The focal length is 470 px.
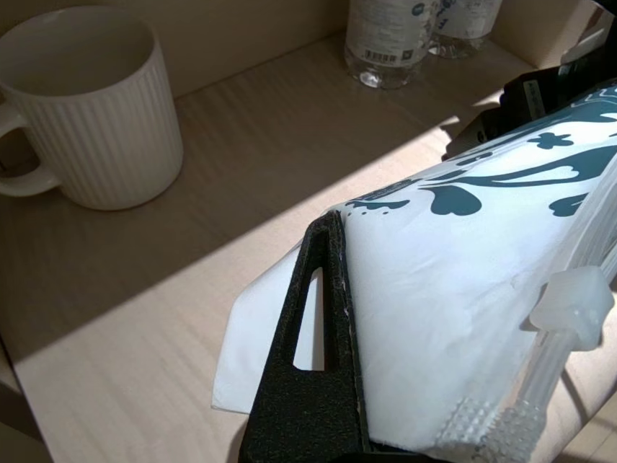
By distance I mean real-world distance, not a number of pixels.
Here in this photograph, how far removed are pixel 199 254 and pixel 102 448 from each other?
0.122 metres

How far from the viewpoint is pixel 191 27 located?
0.354 m

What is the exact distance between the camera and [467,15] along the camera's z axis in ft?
1.309

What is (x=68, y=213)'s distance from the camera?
1.026 ft

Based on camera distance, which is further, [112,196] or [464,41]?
[464,41]

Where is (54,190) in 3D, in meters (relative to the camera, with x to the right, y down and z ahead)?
(-0.177, -0.028, 0.323)

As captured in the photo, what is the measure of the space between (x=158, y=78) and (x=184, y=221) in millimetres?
91

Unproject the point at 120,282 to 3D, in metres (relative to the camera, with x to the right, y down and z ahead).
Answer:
(-0.115, 0.031, 0.284)

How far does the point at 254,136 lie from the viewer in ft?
1.199

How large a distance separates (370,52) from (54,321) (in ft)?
0.978

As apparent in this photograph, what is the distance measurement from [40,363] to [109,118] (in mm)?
140

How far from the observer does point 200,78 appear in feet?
1.278

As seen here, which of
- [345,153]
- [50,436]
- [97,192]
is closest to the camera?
[50,436]

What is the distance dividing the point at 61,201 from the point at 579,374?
1.128 feet

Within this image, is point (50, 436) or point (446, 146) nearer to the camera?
point (50, 436)

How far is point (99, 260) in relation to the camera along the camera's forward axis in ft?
0.959

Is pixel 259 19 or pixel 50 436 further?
pixel 259 19

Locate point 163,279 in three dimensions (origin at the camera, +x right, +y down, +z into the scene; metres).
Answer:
(-0.090, 0.030, 0.286)

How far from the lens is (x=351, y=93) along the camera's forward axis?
401 millimetres

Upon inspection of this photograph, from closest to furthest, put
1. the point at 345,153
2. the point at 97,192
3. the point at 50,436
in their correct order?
the point at 50,436, the point at 97,192, the point at 345,153

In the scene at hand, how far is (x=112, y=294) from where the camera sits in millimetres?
279

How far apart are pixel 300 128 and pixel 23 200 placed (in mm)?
206

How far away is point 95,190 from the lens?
29.4 cm
